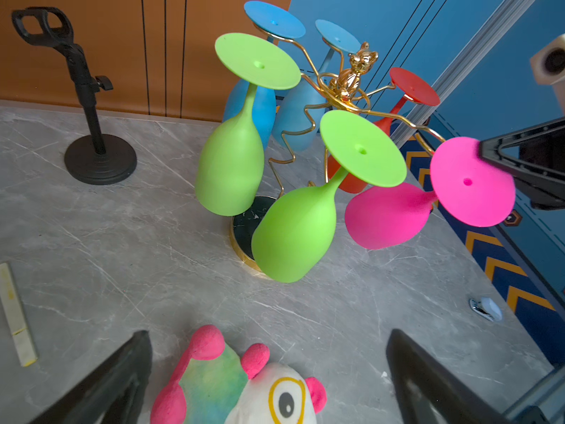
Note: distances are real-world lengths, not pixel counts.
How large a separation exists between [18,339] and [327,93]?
0.439 m

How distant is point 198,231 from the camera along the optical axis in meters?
0.430

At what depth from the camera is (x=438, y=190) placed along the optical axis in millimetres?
206

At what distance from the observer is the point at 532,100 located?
638 mm

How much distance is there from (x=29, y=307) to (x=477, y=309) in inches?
33.20

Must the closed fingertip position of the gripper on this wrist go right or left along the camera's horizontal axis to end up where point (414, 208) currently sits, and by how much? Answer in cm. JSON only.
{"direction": "right", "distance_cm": 15.0}

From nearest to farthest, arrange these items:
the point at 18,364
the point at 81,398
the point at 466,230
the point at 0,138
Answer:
1. the point at 81,398
2. the point at 18,364
3. the point at 0,138
4. the point at 466,230

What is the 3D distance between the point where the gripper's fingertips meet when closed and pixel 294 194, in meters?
0.164

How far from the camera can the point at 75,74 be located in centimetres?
30.6

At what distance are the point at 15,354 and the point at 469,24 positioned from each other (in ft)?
3.661

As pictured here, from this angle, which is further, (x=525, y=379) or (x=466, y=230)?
(x=466, y=230)

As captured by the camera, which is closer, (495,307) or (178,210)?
(178,210)

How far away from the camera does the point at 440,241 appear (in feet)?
2.270

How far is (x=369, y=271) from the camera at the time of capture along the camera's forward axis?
21.01 inches

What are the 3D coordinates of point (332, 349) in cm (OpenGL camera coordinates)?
(8.2, -21.6, -40.9)

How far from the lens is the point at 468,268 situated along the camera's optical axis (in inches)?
26.38

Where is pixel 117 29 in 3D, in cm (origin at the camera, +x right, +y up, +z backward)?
(-31.0, 32.0, -42.3)

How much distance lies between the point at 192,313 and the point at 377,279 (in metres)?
0.382

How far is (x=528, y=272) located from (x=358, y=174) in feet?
2.608

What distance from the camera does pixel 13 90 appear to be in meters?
0.438

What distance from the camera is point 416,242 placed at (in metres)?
0.646

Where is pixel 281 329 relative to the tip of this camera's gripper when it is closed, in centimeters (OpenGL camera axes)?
(0.3, -13.1, -30.0)

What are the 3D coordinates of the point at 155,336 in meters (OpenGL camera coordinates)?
(-0.178, -0.162, -0.324)

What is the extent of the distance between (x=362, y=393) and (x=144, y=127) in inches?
25.18

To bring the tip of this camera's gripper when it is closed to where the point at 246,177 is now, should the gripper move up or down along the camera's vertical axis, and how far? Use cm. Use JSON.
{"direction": "up", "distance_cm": 8.6}

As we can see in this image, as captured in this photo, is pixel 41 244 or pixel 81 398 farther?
pixel 41 244

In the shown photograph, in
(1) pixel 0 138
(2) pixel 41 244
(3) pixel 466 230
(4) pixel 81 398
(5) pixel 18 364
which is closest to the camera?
(4) pixel 81 398
